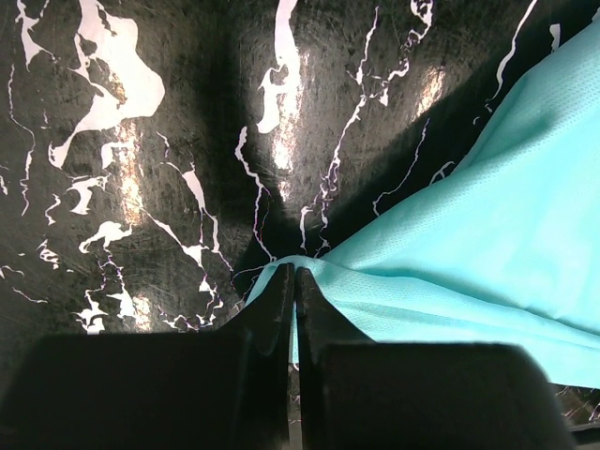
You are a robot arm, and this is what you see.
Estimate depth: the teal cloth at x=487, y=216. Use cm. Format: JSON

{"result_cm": 17.9}

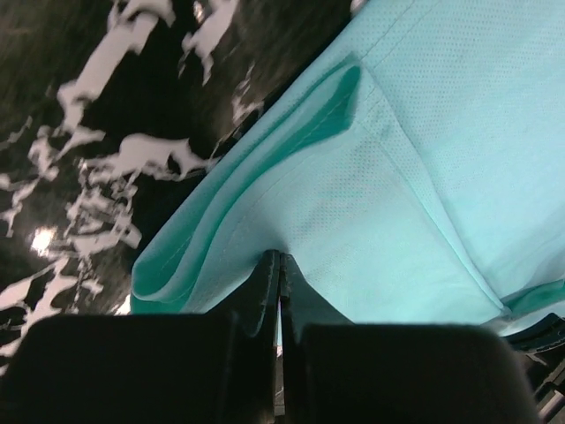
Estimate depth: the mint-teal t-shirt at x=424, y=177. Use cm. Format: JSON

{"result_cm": 14.9}

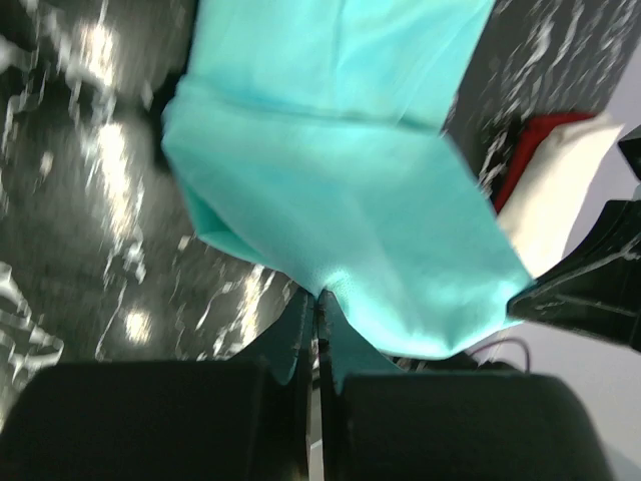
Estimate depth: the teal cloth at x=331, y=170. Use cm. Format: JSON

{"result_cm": 26.2}

